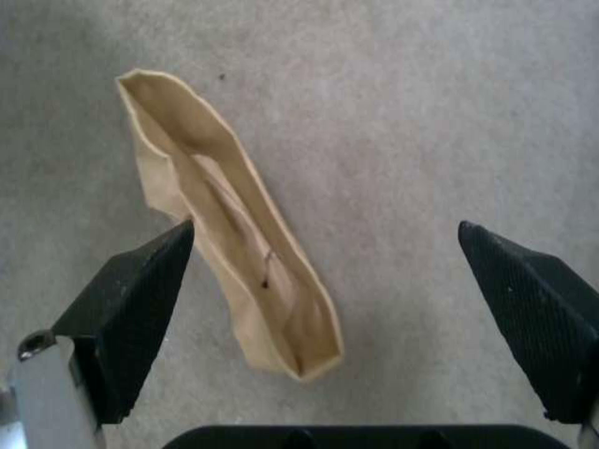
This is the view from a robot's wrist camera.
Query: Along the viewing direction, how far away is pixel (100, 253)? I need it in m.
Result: From the lens, pixel (100, 253) is about 0.264 metres away.
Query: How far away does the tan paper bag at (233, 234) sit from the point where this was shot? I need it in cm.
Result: Seen from the camera, the tan paper bag at (233, 234) lies at a depth of 24.7 centimetres.
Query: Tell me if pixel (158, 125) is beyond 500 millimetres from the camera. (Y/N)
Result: N
